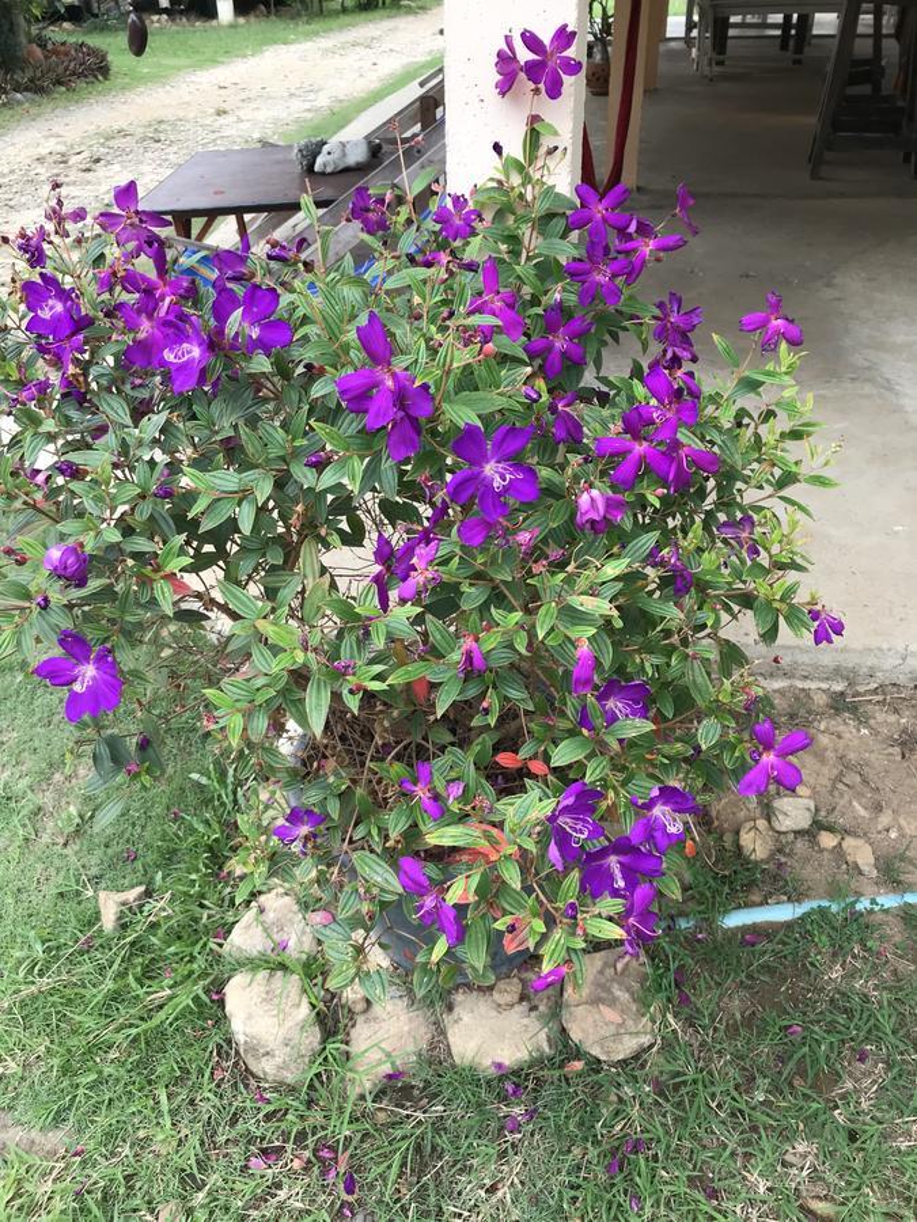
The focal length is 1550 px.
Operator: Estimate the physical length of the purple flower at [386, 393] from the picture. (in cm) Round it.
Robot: ~12 centimetres
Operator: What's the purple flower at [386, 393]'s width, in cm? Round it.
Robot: ~7 centimetres
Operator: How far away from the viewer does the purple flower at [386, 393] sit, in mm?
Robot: ~1391 millimetres
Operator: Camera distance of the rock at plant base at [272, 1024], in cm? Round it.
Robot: ~179 centimetres
